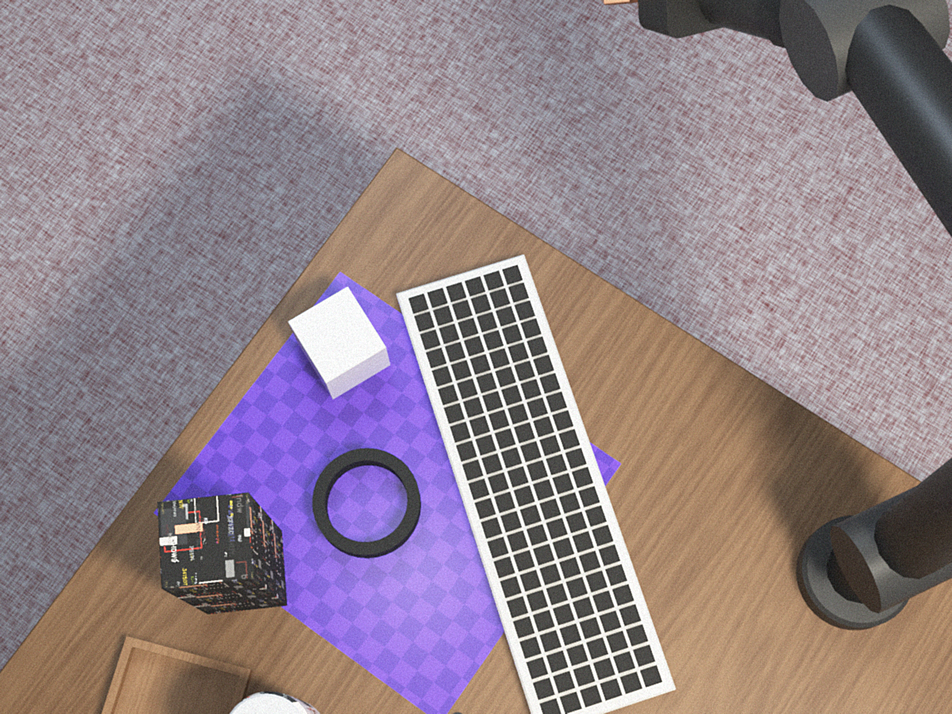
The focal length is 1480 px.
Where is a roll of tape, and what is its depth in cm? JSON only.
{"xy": [347, 465], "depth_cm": 137.0}
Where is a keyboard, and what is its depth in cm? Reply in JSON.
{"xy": [534, 493], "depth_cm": 137.0}
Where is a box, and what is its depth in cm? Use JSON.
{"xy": [221, 554], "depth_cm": 117.2}
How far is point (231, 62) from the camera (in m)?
2.195
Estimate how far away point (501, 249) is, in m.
1.450
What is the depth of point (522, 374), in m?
1.398
